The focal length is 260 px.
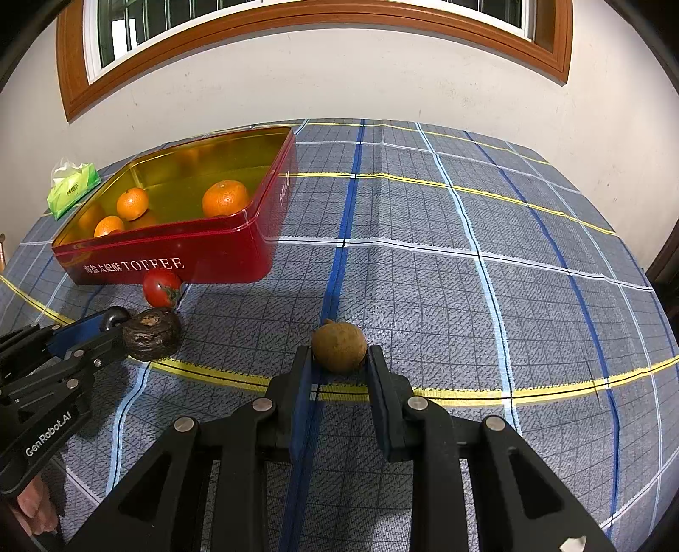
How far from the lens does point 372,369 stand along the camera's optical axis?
0.101 meters

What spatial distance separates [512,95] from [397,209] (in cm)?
59.9

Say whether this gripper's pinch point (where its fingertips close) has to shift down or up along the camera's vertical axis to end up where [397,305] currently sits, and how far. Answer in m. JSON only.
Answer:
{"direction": "up", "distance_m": 0.026}

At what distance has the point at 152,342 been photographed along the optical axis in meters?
0.109

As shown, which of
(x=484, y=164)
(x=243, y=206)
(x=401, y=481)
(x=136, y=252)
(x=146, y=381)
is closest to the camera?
(x=401, y=481)

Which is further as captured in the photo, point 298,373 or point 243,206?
point 243,206

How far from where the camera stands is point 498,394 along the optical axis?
0.113 metres

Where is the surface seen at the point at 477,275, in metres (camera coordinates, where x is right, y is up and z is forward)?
(0.100, 0.009, 0.168)

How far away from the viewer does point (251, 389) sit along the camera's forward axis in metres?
0.120

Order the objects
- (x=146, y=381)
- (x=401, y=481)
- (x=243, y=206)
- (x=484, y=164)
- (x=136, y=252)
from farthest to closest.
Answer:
(x=484, y=164) → (x=243, y=206) → (x=136, y=252) → (x=146, y=381) → (x=401, y=481)

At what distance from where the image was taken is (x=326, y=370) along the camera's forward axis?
12.7cm

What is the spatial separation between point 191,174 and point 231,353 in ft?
0.859

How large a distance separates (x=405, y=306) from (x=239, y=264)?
0.104m

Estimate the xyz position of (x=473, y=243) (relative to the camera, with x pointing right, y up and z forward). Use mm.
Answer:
(110, 37, 190)

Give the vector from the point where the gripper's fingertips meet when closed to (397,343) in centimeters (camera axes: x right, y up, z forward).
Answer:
(3.1, 0.7, 0.7)

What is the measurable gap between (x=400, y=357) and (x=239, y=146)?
273 millimetres

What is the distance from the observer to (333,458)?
9.9cm

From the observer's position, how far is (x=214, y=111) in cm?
49.7

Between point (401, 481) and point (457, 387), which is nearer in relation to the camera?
point (401, 481)

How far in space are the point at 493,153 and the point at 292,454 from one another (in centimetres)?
49.2

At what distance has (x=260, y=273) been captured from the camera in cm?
16.3

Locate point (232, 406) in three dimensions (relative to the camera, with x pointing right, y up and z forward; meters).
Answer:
(-0.052, -0.059, 0.114)

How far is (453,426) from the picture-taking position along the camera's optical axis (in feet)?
0.215

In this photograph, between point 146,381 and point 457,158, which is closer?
point 146,381

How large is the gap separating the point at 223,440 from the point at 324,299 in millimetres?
103

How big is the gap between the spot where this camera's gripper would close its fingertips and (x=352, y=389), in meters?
0.016

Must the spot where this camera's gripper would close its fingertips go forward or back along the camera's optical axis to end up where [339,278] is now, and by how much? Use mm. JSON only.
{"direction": "forward", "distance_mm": 37}
